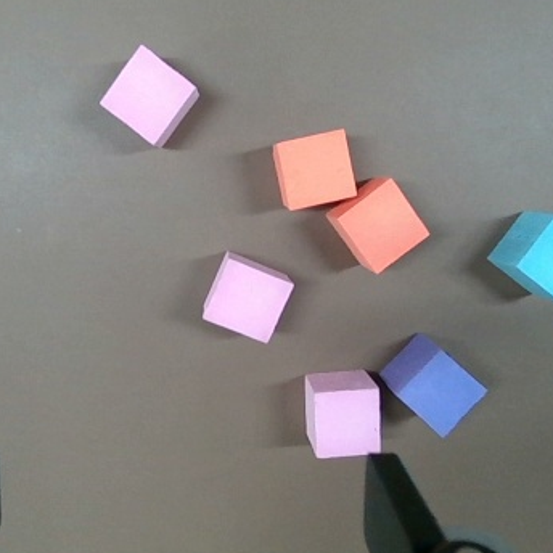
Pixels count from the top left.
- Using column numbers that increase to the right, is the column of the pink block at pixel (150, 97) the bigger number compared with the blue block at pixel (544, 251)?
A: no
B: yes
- A
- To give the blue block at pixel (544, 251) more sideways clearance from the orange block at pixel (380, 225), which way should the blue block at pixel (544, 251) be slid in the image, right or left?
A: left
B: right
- B
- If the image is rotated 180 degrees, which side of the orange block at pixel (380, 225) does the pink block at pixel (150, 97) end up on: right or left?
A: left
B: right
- B
